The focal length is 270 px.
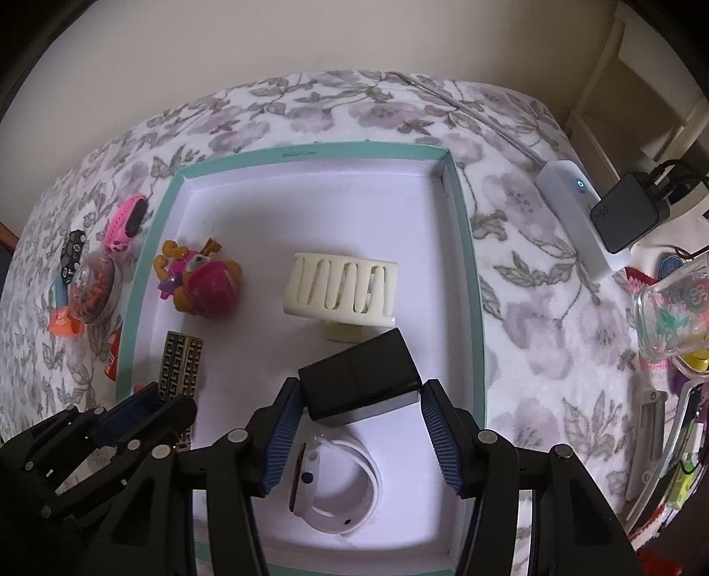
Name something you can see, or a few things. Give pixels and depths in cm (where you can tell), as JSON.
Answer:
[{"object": "black charger", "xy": [629, 213]}, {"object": "white wristwatch", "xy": [346, 483], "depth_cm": 13.9}, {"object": "pink helmet", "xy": [204, 284], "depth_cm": 13.6}, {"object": "glass jar", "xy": [674, 310]}, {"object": "black plug adapter", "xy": [359, 381], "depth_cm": 11.2}, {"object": "white power strip", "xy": [572, 213], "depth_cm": 17.3}]

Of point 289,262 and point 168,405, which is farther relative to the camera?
point 289,262

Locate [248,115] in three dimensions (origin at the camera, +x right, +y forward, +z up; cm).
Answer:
(-13.1, 23.9, 23.2)

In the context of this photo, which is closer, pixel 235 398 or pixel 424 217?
pixel 235 398

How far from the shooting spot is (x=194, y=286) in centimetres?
13.5

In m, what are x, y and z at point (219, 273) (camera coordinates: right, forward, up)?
(-0.080, 0.141, 0.022)

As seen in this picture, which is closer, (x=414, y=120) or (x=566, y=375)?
(x=566, y=375)

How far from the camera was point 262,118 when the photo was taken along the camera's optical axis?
0.770 feet

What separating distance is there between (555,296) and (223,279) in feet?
0.753

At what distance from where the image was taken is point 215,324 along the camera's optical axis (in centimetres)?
16.8

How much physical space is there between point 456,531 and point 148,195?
40.6 cm

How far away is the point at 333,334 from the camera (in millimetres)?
161

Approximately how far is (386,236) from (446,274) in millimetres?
48

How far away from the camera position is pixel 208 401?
0.505ft

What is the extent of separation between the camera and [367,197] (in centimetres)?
19.3

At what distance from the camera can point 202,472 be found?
0.201 ft

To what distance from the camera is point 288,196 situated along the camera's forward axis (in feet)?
0.643

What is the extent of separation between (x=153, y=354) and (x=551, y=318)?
30.1 cm
